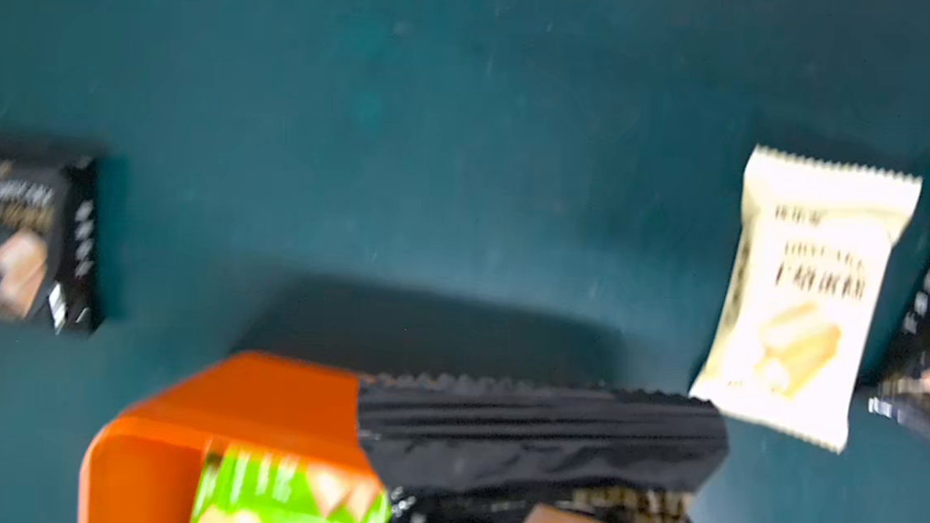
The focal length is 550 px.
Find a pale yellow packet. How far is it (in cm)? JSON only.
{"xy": [828, 213], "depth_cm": 18.4}
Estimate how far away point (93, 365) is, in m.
0.255
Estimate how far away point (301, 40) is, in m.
0.224
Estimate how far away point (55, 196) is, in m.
0.231
